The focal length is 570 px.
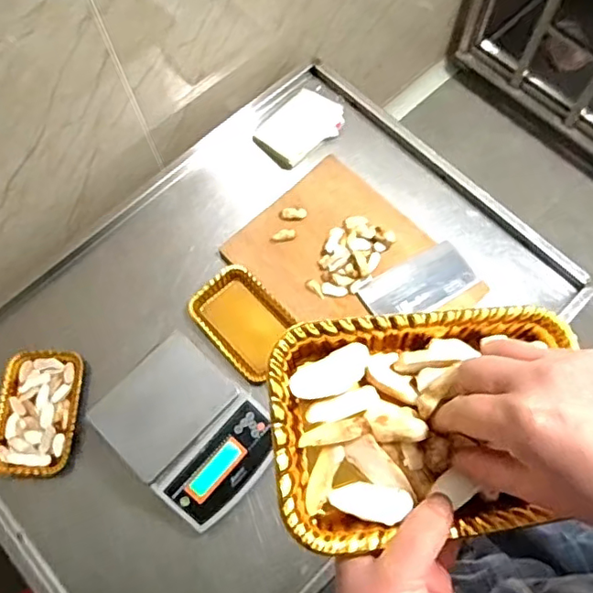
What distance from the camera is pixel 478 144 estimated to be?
159.5cm

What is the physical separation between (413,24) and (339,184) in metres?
0.724

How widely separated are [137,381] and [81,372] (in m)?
0.147

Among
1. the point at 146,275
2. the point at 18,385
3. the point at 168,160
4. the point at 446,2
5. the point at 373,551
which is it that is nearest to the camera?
the point at 373,551

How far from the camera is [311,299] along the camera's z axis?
92.6 centimetres

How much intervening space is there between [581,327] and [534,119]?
0.614 meters

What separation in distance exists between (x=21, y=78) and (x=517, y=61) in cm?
132.7

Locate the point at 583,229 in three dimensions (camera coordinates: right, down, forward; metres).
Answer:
(0.756, -0.177, 1.507)

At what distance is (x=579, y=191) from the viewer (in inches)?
61.00

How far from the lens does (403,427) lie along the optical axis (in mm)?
311

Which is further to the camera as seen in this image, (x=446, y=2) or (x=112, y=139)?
(x=446, y=2)

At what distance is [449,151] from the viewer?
157.5cm

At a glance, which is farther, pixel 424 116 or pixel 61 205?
pixel 424 116

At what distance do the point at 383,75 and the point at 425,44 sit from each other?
0.169 m

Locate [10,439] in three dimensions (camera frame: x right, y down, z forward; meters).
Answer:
(-0.420, 0.210, 0.840)

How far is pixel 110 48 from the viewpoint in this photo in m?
0.804

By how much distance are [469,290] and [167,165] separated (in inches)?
23.19

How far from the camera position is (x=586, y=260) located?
1.485 meters

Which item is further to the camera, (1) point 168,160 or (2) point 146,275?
(1) point 168,160

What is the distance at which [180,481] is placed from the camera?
2.599 ft

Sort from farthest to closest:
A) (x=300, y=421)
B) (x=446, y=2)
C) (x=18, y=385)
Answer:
1. (x=446, y=2)
2. (x=18, y=385)
3. (x=300, y=421)

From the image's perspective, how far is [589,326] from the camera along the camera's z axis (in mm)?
1369

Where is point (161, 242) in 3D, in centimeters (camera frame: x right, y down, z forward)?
(-23.4, -9.4, 99.1)
